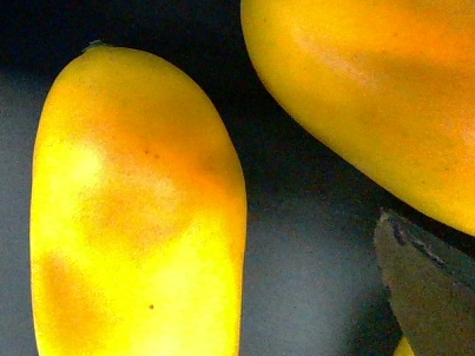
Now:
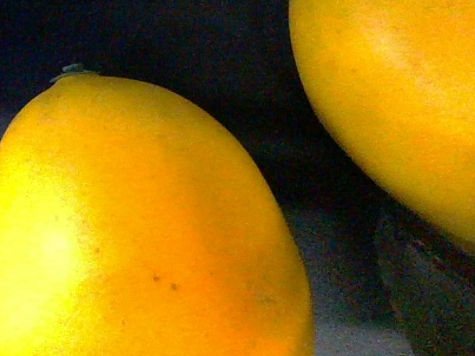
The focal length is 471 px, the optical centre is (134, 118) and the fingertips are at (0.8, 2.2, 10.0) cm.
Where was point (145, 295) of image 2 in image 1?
[140, 160]
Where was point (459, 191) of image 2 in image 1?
[341, 119]
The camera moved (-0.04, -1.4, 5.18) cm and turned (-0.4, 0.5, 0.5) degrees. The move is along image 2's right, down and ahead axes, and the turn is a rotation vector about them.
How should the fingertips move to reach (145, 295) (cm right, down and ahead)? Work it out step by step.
Match in image 1: (140, 160)
Lens distortion: small
Corrected for the turn = (140, 160) rotated by (0.4, -0.5, -0.5) degrees = (136, 157)
Shift in y = 157 - 295 = -138 px
Pixels from centre = 157 - 118 = 39 px
Depth = (focal length · move down - pixels from centre · move ahead) / shift = (471 · (-1.4) - 39 · 5.18) / (-138) = (-659.4 - 202.02) / (-138) = -861.42 / (-138) = 6.2 cm
Right of the camera = (x - centre x) · depth / focal length = (145 - 134) · 6.2 / 471 = 0.1 cm
Down from the camera = (y - centre y) · depth / focal length = (295 - 118) · 6.2 / 471 = 2.3 cm
From the fingertips = (right, down, depth) - fingertips = (0.1, 2.3, 6.2) - (0.8, 2.2, 10.0) = (-0.7, 0.1, -3.8) cm
Would the fingertips close on that exact spot? maybe
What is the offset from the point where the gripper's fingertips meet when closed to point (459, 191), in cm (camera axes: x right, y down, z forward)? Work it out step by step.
Match in image 1: (341, 119)
Lens distortion: small
Corrected for the turn = (341, 119) rotated by (0.4, -0.5, -0.5) degrees = (336, 114)
Shift in x = 336 - 459 = -123 px
Pixels from centre = 336 - 134 = 202 px
Depth = (focal length · move right - pixels from centre · move ahead) / shift = (471 · (-0.04) - 202 · 5.18) / (-123) = (-18.84 - 1046.36) / (-123) = -1065.2 / (-123) = 8.7 cm
Right of the camera = (x - centre x) · depth / focal length = (459 - 134) · 8.7 / 471 = 6.0 cm
Down from the camera = (y - centre y) · depth / focal length = (191 - 118) · 8.7 / 471 = 1.3 cm
From the fingertips = (right, down, depth) - fingertips = (6.0, 1.3, 8.7) - (0.8, 2.2, 10.0) = (5.2, -0.9, -1.3) cm
Would the fingertips close on that exact spot? no
